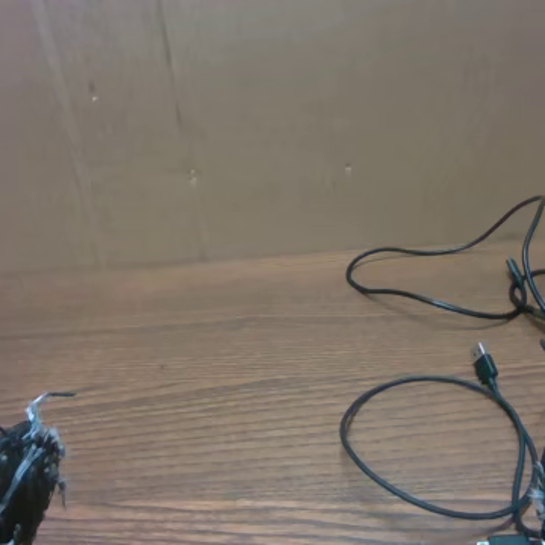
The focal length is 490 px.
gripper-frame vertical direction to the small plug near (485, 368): down
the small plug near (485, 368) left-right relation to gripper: right
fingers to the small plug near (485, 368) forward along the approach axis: 24.0 cm
